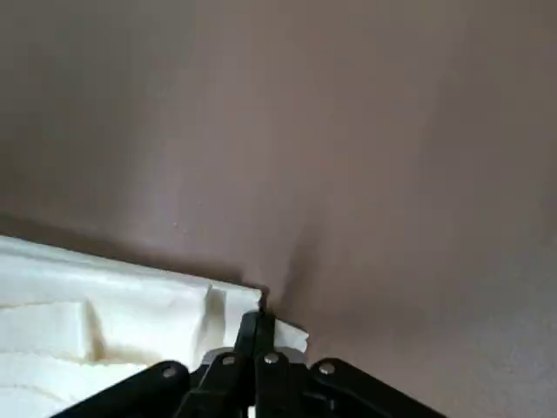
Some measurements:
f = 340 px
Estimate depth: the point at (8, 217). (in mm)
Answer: 174 mm.
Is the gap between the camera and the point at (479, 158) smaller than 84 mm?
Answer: No.
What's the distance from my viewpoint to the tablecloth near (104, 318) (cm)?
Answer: 16.7 cm.
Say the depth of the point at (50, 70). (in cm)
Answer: 16.3 cm.
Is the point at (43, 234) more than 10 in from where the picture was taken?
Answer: No.
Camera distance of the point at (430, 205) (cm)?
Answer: 13.8 cm.
